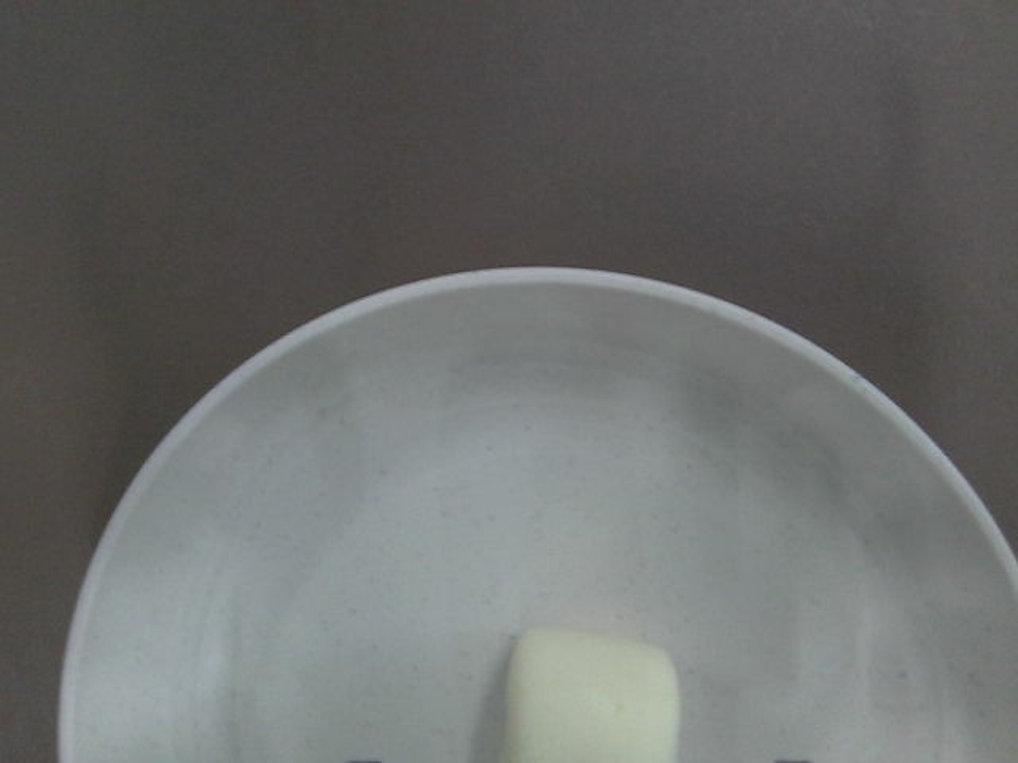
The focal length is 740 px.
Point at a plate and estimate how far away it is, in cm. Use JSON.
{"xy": [471, 460], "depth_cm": 16.8}
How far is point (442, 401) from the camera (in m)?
0.165
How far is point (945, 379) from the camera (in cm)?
16.2
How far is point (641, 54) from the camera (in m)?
0.165
